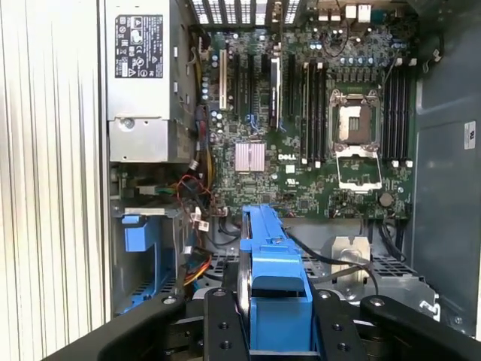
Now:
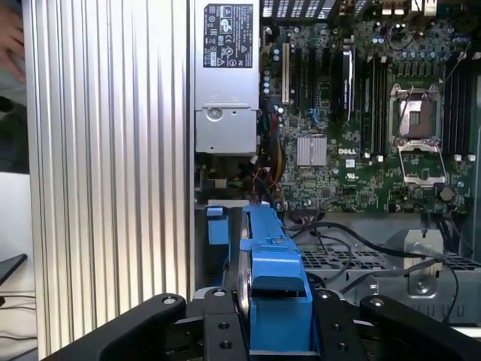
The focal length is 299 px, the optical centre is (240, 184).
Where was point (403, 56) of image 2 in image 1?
[341, 62]
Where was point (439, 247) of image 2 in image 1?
[366, 253]
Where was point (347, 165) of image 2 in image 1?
[287, 171]
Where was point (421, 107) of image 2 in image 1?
[360, 113]
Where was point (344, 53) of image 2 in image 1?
[272, 60]
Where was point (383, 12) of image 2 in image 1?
[320, 18]
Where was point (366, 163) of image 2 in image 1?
[306, 169]
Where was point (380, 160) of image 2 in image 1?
[318, 166]
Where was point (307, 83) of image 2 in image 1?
[246, 89]
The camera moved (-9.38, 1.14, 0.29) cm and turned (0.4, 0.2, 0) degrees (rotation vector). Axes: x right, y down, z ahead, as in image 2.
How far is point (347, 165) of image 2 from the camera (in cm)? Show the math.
Match in image 1: (287, 171)
Lens distortion: small
With the camera's turn undone = (287, 171) rotated by (-0.4, -0.2, 0) degrees = (286, 173)
Parallax in x = 286 - 347 = -61 px
Pixels from centre = 286 - 240 = 46 px
Depth = (focal length * move right - pixels from centre * move ahead) / parallax = (299 * (-9.38) - 46 * 0.29) / (-61) = (-2804.62 - 13.34) / (-61) = -2817.96 / (-61) = 46.2 cm
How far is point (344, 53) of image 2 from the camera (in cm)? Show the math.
Match in image 1: (272, 60)
Lens distortion: small
With the camera's turn undone = (272, 60) rotated by (-0.4, -0.2, 0) degrees = (271, 62)
Parallax in x = 271 - 344 = -73 px
Pixels from centre = 271 - 240 = 31 px
Depth = (focal length * move right - pixels from centre * move ahead) / parallax = (299 * (-9.38) - 31 * 0.29) / (-73) = (-2804.62 - 8.99) / (-73) = -2813.61 / (-73) = 38.5 cm
